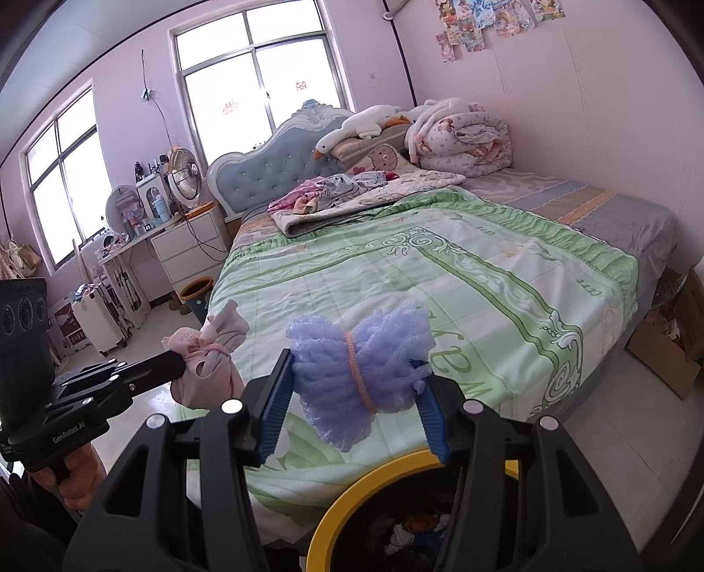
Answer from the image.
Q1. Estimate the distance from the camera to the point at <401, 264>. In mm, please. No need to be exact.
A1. About 649 millimeters from the camera.

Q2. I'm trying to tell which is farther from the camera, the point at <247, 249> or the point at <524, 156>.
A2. The point at <524, 156> is the farther one.

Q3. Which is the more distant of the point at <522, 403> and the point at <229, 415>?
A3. The more distant is the point at <522, 403>.

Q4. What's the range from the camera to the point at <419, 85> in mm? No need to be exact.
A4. Maybe 2055 millimeters.

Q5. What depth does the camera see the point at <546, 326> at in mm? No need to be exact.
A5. That's 359 millimeters.

